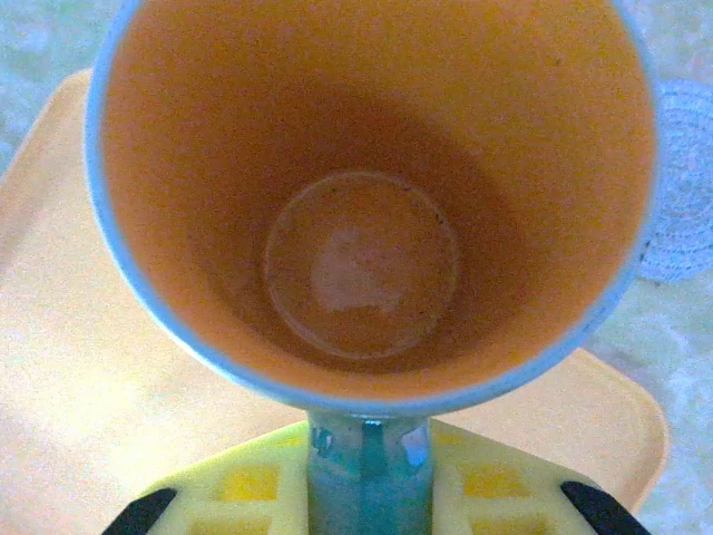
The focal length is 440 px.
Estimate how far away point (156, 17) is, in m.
0.065
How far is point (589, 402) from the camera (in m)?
0.232
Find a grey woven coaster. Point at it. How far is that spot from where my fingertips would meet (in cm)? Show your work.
Where the fingertips would meet: at (367, 438), depth ~ 9.3 cm
Grey woven coaster: at (680, 253), depth ~ 23.1 cm
Forward = object depth - fingertip depth = 23.1 - 9.3 = 13.8 cm
Right of the fingertips ~ 17.1 cm
Down from the fingertips ~ -4.4 cm
Distance = sqrt(forward**2 + right**2 + down**2) = sqrt(13.8**2 + 17.1**2 + (-4.4)**2) = 22.4 cm
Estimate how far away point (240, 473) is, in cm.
6.8
